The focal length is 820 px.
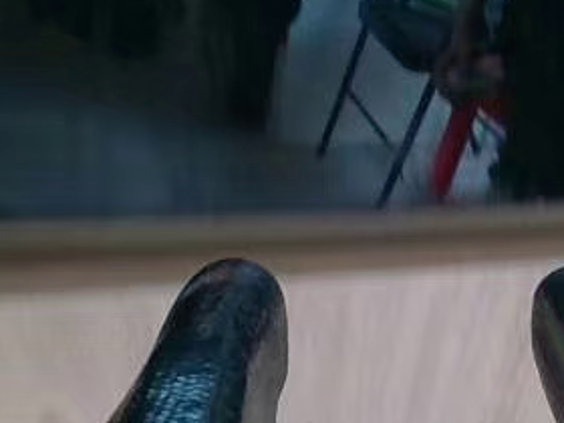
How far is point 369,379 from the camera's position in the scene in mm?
237

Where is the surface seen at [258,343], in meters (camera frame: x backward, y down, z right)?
(-0.079, 0.013, -0.002)

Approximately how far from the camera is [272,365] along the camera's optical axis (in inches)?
3.45

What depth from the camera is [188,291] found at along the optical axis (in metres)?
0.090

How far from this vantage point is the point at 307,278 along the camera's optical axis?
0.692 feet

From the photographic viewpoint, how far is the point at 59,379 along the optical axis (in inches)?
8.18

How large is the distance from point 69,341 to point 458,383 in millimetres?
118

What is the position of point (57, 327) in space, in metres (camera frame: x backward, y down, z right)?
(-0.199, 0.028, -0.054)

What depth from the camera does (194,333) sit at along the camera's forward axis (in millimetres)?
76

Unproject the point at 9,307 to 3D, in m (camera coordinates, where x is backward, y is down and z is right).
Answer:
(-0.194, 0.022, -0.064)

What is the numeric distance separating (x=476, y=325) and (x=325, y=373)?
4.7cm

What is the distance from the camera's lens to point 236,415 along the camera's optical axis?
0.213 feet

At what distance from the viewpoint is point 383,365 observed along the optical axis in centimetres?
23.5

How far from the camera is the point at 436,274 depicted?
0.220m
